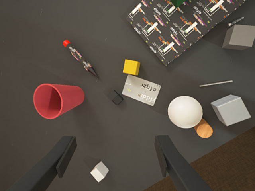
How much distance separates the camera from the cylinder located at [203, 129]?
26.9 cm
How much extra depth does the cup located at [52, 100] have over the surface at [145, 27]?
4.6 cm
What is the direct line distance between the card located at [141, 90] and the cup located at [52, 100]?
22.8 cm
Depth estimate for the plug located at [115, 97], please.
34.0 cm
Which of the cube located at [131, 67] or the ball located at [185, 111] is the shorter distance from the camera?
the ball
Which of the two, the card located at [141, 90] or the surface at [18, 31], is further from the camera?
the surface at [18, 31]
